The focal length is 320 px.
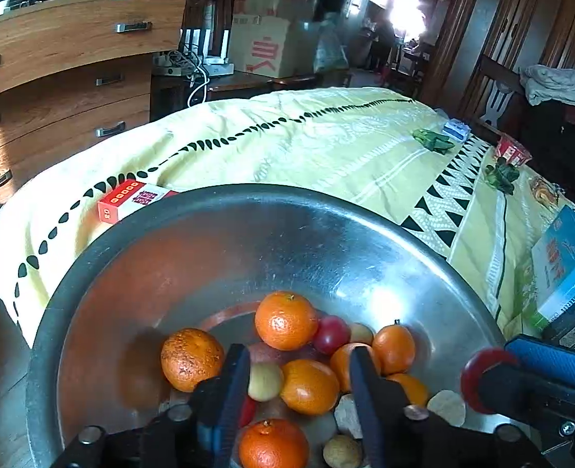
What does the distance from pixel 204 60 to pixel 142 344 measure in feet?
4.57

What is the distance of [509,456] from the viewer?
46 millimetres

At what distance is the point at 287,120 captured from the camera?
0.60 metres

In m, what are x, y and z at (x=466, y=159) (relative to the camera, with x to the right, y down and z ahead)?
(0.511, -0.230, 0.793)

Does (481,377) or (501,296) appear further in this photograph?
(501,296)

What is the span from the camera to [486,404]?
0.08m

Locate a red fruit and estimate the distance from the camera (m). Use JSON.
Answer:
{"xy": [472, 379], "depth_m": 0.089}

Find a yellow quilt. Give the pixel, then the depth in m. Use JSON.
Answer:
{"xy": [329, 138], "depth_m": 0.587}

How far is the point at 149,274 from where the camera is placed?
181 mm

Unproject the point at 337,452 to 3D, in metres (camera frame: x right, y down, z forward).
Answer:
(0.029, 0.130, 0.154)

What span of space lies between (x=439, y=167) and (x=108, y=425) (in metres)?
0.73

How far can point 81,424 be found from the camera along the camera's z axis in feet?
0.33

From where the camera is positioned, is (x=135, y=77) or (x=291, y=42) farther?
(x=291, y=42)

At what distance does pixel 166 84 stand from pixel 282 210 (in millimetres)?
1135

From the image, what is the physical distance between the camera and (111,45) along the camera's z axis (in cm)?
64.7

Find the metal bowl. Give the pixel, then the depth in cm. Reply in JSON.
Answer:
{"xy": [109, 261], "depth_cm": 15.4}

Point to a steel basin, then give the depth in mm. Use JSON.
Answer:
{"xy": [181, 261], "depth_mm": 200}

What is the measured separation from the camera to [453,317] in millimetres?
211

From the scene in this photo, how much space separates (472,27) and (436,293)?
7.028ft

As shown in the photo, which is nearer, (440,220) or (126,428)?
(126,428)

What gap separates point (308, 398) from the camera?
0.17 metres
